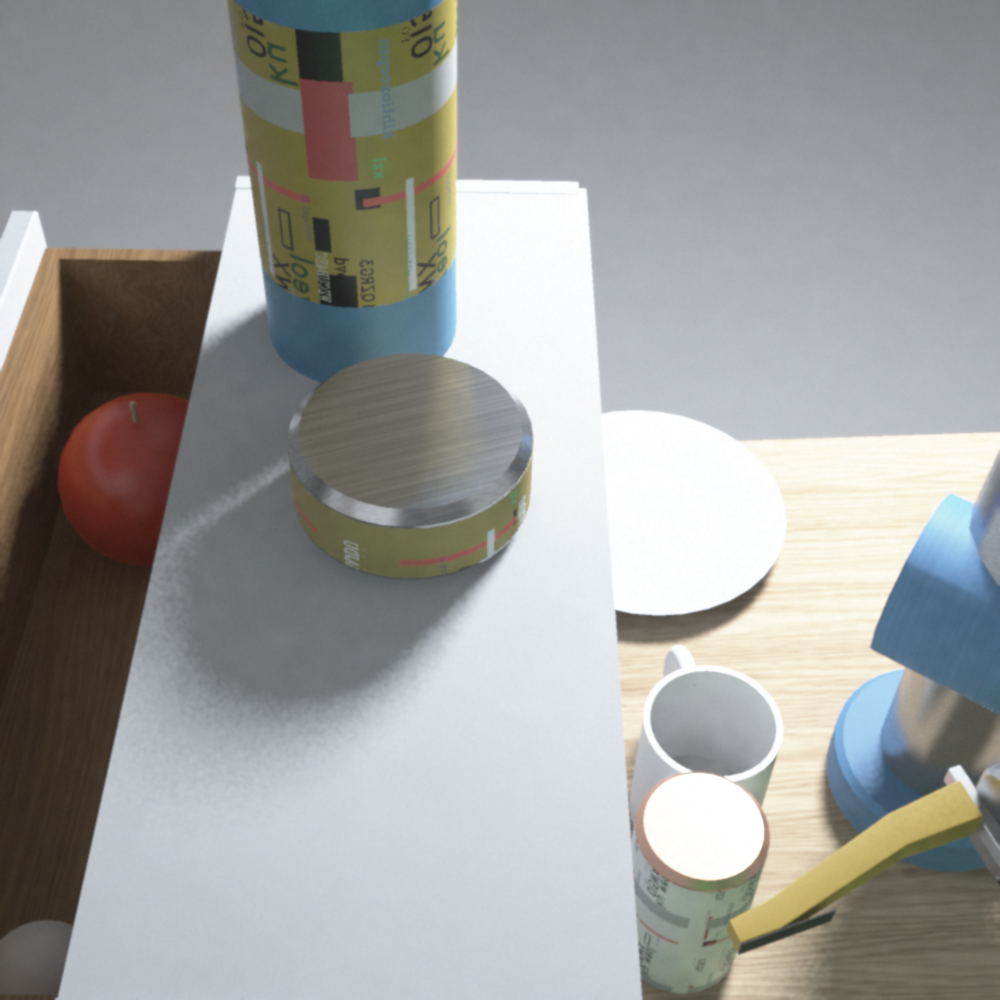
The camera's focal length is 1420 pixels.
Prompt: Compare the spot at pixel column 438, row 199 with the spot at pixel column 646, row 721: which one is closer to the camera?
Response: spot at pixel column 438, row 199

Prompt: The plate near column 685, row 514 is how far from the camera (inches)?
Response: 39.0

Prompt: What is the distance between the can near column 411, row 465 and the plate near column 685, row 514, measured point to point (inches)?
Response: 21.3

